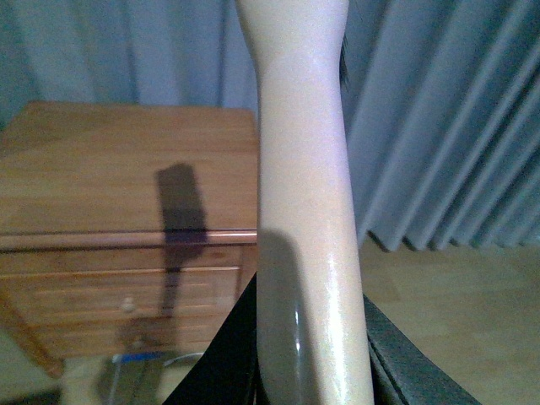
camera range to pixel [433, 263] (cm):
104.5
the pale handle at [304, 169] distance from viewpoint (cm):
7.9
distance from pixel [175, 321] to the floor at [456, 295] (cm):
80.2
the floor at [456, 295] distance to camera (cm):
96.8
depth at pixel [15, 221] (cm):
43.8
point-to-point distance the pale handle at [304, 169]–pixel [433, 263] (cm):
110.5
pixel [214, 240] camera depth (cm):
45.5
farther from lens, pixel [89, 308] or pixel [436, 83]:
pixel [436, 83]
